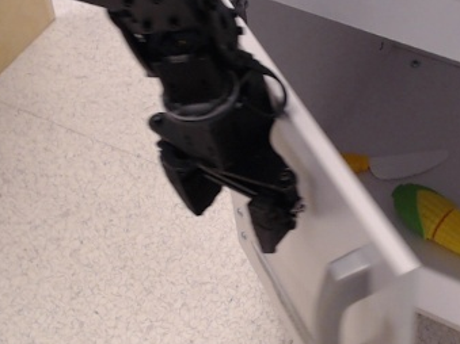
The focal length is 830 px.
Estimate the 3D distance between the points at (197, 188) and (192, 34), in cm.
13.0
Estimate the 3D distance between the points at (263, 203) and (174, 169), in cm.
6.5
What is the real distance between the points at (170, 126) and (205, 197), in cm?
6.0
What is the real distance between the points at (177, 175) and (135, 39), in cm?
11.7
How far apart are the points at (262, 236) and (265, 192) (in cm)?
3.3
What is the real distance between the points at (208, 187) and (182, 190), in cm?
2.2
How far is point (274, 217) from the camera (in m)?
0.45
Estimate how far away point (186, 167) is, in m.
0.48
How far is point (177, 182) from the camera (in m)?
0.49
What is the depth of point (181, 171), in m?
0.48
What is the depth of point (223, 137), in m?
0.43
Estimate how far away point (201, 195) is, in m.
0.51
